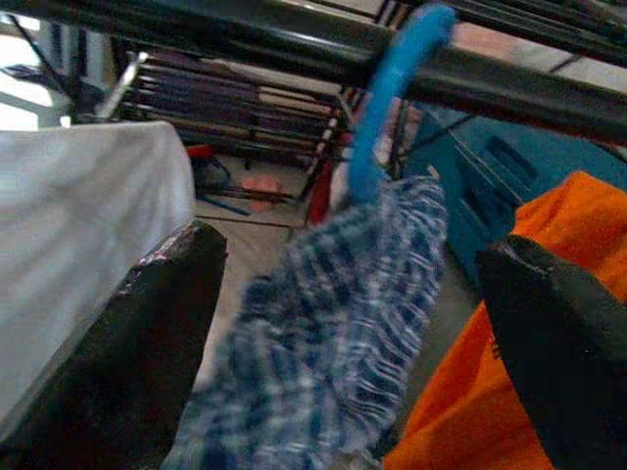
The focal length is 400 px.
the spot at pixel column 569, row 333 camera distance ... 6.5 centimeters
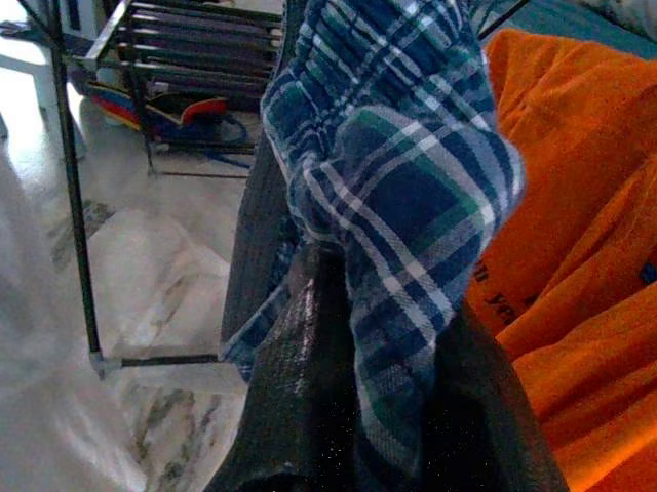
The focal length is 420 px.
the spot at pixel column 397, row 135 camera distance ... 6.2 centimeters
